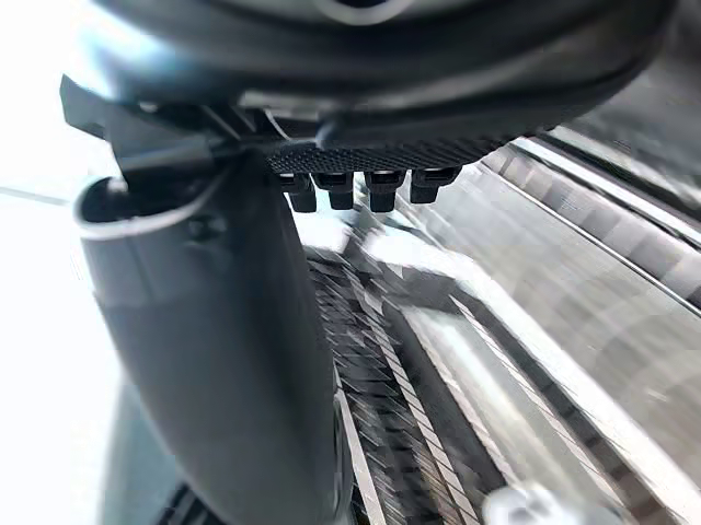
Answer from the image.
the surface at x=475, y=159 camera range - 2.9in
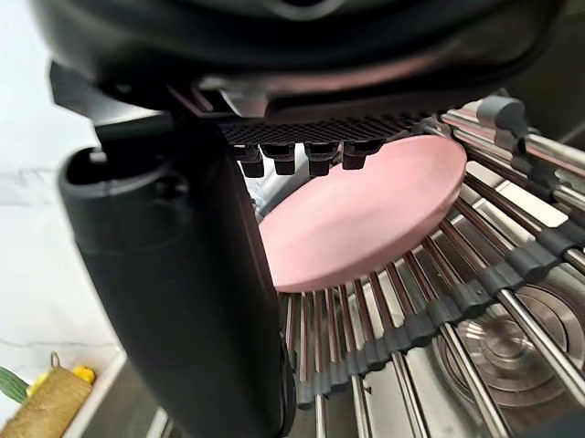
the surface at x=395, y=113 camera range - 2.6in
